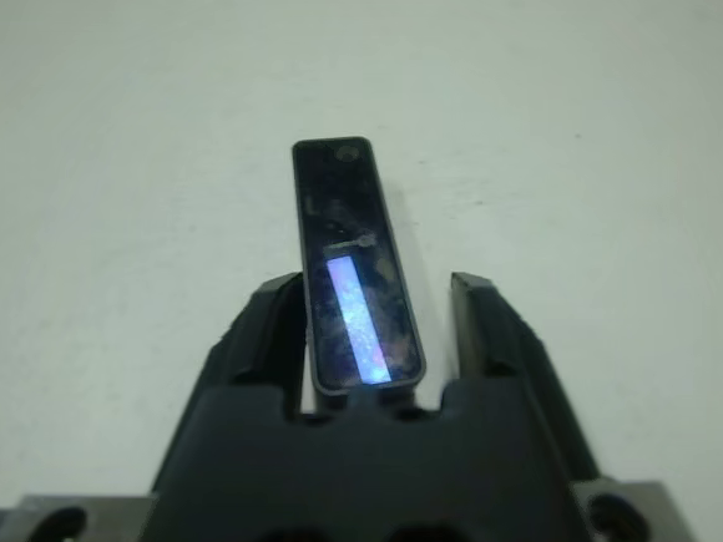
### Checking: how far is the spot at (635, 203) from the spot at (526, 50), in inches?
~3.9 inches.

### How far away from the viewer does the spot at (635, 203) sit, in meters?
~0.135 meters.

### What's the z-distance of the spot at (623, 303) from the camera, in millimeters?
~114 millimeters.

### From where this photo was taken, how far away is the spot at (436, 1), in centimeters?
~20.7 centimeters.

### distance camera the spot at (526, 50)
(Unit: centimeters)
~18.5 centimeters.

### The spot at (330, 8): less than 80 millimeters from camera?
No.

